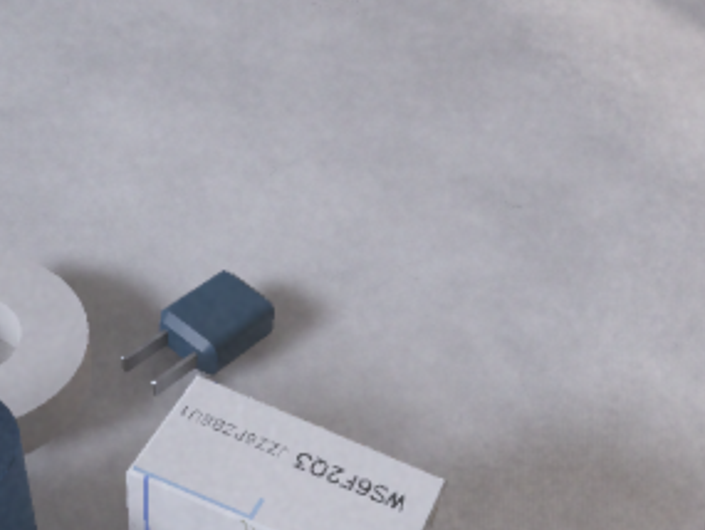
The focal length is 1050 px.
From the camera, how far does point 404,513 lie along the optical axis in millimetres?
219

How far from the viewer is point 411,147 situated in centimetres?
44.3

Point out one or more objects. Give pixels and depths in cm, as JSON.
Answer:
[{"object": "plug", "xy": [209, 328], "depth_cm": 34.1}]

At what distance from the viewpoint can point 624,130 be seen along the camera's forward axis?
47.6cm

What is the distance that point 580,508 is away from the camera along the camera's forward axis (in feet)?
1.078

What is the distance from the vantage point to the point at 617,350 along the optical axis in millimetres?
380
